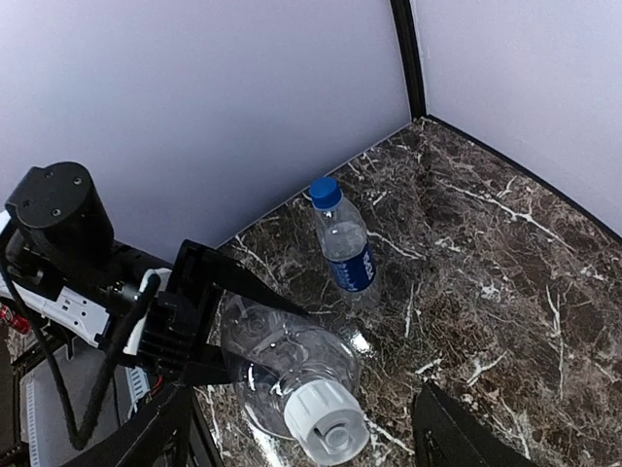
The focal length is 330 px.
Query: If the gripper ignored the item closer to the image's top edge, which of the blue cap at 325,190 or the white cap at 325,417 would it pick?
Result: The white cap.
Query: A horizontal line sweeps down the photo from the top edge. Which of the white cap at 325,417 or the bottle at 340,224 does it touch first?
Result: The bottle.
